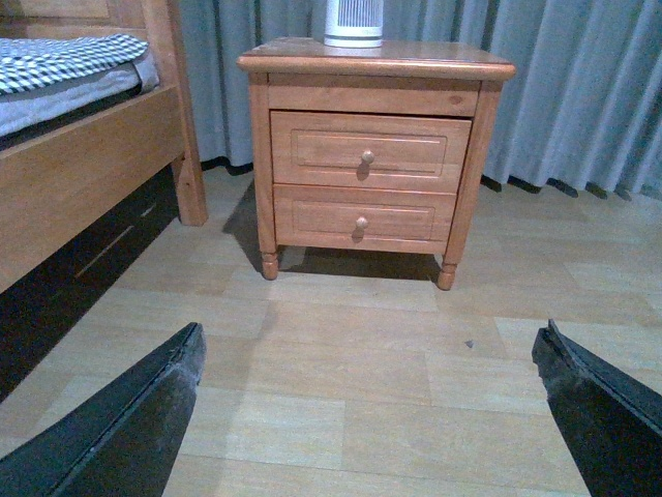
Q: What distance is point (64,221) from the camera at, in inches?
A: 24.3
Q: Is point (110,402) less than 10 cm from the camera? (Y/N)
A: Y.
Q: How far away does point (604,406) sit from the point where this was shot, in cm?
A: 7.8
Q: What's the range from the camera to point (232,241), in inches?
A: 43.7
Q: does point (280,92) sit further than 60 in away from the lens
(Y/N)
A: N.
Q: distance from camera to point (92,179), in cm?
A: 67.0
